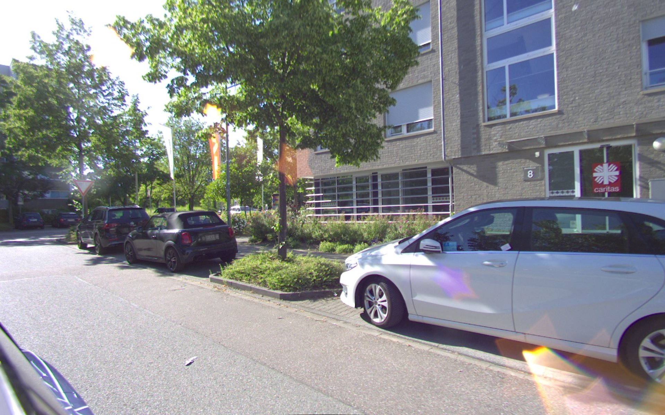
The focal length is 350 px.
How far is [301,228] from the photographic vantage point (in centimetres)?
1177

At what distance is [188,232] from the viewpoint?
8.36m

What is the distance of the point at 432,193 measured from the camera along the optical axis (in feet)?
42.6

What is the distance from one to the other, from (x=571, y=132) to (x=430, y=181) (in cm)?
459

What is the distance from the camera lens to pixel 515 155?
10.6 meters

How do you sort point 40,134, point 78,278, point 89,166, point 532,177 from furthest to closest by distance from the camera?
point 40,134
point 89,166
point 532,177
point 78,278

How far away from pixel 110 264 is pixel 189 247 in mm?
3476

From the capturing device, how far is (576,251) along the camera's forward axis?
10.0 ft

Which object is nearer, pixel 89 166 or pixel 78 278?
pixel 78 278

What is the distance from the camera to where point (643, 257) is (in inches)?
109

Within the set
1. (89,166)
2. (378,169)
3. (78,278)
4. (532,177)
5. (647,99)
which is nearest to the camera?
(78,278)

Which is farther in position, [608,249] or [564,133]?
[564,133]

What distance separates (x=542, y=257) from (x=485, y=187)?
8720 millimetres

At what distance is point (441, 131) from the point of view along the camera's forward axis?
1212cm

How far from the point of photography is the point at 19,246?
50.3 ft

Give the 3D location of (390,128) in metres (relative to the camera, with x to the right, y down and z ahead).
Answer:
(1.06, -1.28, 5.82)

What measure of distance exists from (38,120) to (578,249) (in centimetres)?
1901

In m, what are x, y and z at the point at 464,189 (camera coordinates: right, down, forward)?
(4.65, -0.55, 11.67)

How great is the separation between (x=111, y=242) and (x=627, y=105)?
15.7 meters

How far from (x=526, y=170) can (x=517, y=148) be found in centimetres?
70

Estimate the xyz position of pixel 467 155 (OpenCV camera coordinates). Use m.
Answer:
(4.68, -1.67, 11.56)

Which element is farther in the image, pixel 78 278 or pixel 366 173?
pixel 366 173

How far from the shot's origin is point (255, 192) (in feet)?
67.1
